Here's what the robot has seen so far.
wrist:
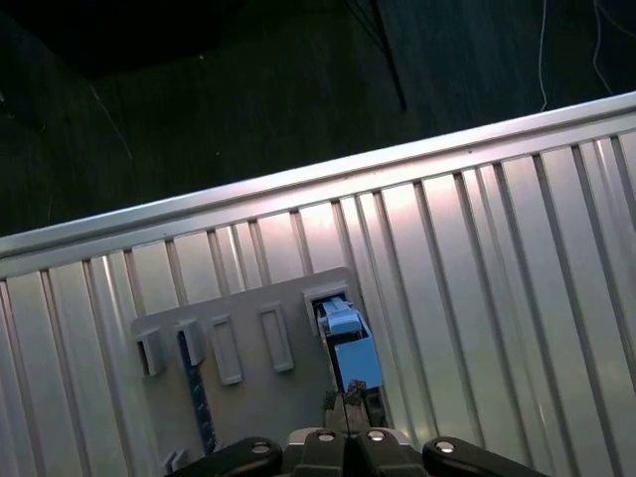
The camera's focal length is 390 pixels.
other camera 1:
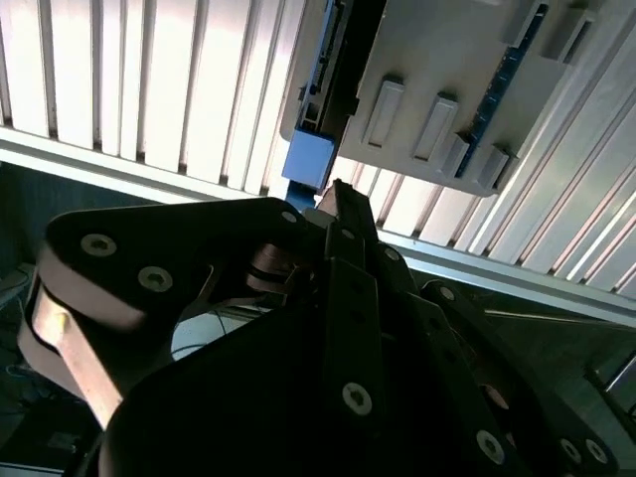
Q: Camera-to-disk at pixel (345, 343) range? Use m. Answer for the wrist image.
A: 0.209 m
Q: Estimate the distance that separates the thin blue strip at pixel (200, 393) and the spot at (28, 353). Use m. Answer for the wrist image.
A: 0.165 m
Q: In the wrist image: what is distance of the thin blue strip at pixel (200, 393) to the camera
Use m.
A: 0.340 m
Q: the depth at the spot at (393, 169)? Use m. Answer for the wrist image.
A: 0.373 m
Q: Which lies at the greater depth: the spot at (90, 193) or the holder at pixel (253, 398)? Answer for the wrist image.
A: the spot at (90, 193)
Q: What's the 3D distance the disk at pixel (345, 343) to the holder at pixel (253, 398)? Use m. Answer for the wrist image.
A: 0.182 m
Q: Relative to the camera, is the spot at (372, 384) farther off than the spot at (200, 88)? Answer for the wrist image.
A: no
